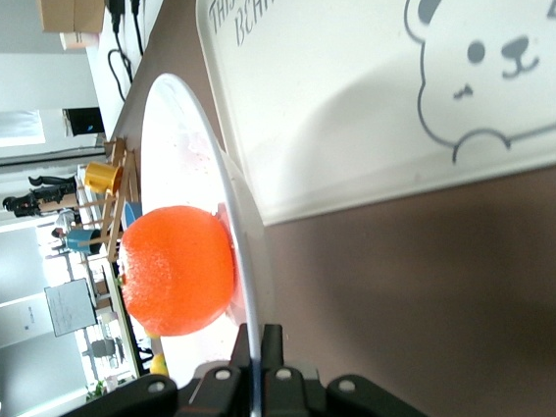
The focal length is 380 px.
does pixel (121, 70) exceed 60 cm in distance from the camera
yes

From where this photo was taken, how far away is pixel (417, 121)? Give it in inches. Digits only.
8.5

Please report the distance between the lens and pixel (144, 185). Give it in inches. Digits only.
11.0

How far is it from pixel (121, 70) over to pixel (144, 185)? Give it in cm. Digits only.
70.0

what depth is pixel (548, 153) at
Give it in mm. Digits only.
161

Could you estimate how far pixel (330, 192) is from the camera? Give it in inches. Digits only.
11.6

